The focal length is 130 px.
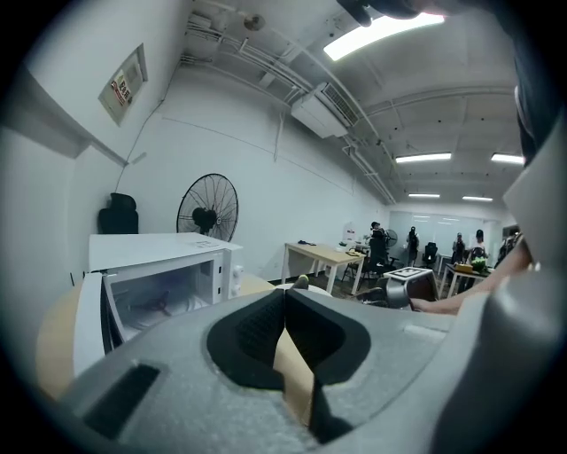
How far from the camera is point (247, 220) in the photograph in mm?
1824

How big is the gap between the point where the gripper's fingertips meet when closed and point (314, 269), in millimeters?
2950

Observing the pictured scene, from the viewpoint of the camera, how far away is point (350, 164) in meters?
3.461

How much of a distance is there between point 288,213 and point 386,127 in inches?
124.98

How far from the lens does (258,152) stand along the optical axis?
180.6 centimetres

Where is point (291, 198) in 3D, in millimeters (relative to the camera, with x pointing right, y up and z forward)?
(140, 442, 2268)

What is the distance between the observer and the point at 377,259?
260.7cm

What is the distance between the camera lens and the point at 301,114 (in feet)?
6.003

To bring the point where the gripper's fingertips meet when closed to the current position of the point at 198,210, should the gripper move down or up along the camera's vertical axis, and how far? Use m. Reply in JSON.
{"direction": "up", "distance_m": 0.167}

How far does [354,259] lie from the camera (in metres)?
1.798

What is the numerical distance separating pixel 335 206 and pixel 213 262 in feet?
10.331

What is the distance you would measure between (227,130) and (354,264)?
11.098 feet

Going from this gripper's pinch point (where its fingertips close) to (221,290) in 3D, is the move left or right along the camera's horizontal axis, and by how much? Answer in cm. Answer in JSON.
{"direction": "left", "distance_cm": 23.1}

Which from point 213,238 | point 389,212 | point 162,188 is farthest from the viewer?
point 389,212

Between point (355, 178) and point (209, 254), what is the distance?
14.459 ft

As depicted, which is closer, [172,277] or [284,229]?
[172,277]

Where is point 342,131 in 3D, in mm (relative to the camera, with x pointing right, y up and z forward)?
(1067, 1679, 2036)

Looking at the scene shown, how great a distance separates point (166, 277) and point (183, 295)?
0.121m

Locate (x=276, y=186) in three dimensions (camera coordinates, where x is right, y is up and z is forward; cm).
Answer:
(-10.9, 58.7, 206.2)

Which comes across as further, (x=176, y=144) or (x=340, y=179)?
(x=340, y=179)

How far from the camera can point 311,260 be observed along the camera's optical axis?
273.3 centimetres

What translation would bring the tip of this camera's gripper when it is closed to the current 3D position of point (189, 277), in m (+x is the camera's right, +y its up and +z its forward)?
(-0.365, -0.148, 0.314)

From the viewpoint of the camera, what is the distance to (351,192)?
358.4 cm

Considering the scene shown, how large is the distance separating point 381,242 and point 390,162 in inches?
115.47

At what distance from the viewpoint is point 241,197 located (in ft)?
5.693

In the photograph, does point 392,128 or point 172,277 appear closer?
point 172,277

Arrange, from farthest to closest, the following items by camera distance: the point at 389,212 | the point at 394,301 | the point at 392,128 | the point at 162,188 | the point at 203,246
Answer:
the point at 389,212 → the point at 392,128 → the point at 162,188 → the point at 203,246 → the point at 394,301
